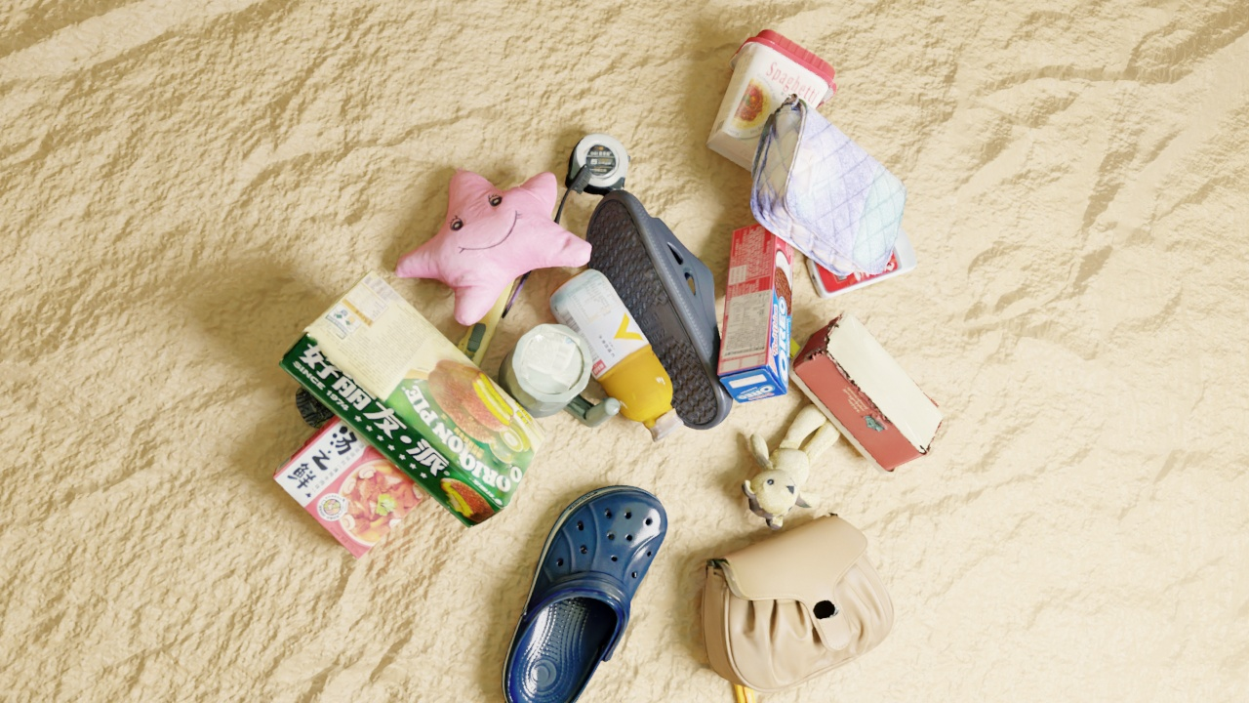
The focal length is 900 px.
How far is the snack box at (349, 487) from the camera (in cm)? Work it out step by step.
Endpoints: (304, 443), (393, 528)
Physical size ≈ 11.9 cm
Size in pixels = sqrt((393 - 304)^2 + (528 - 443)^2) = 123 px
Depth = focal length * physical size / size in pixels = 900 * 11.9 / 123 = 87.1 cm
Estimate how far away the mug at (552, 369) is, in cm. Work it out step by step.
Endpoints: (518, 339), (603, 423)
Physical size ≈ 12.1 cm
Size in pixels = sqrt((603 - 518)^2 + (423 - 339)^2) = 120 px
Depth = focal length * physical size / size in pixels = 900 * 12.1 / 120 = 90.8 cm
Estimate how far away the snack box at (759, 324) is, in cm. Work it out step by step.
Endpoints: (759, 224), (744, 403)
Physical size ≈ 18.9 cm
Size in pixels = sqrt((759 - 744)^2 + (403 - 224)^2) = 180 px
Depth = focal length * physical size / size in pixels = 900 * 18.9 / 180 = 94.5 cm
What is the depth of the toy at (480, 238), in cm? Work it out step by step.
Endpoints: (395, 274), (557, 189)
Physical size ≈ 19.0 cm
Size in pixels = sqrt((557 - 395)^2 + (274 - 189)^2) = 183 px
Depth = focal length * physical size / size in pixels = 900 * 19.0 / 183 = 93.4 cm
